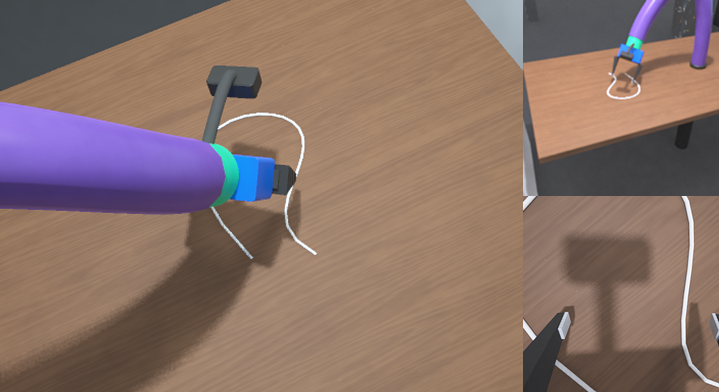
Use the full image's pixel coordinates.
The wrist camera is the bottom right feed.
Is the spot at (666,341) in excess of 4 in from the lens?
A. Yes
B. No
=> A
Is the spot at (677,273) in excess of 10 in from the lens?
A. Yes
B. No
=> B
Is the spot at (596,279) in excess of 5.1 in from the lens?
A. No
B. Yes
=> B
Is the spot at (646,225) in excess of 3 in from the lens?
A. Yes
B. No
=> A
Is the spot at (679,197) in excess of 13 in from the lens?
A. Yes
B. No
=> B
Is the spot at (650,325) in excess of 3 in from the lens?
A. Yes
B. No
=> A
